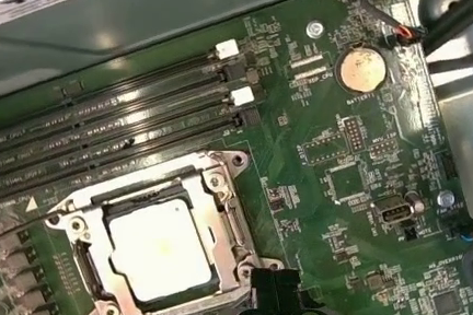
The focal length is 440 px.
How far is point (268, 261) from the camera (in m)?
0.208
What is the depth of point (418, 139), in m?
0.202
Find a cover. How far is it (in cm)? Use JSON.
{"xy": [232, 231], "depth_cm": 20.2}
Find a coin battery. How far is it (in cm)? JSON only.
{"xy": [360, 68], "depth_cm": 19.2}
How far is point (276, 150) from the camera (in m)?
0.204
